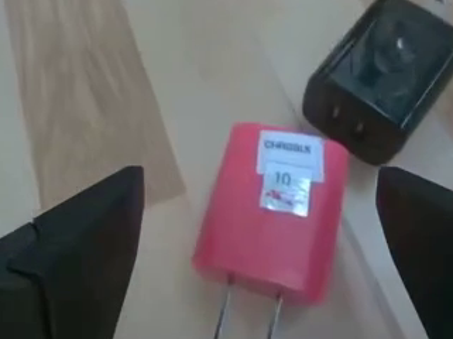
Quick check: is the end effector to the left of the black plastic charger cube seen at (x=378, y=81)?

Yes.

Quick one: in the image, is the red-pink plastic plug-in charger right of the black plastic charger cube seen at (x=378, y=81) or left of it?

left

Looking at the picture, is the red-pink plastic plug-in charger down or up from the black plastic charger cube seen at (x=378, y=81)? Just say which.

down

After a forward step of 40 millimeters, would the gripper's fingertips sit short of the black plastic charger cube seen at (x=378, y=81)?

No.

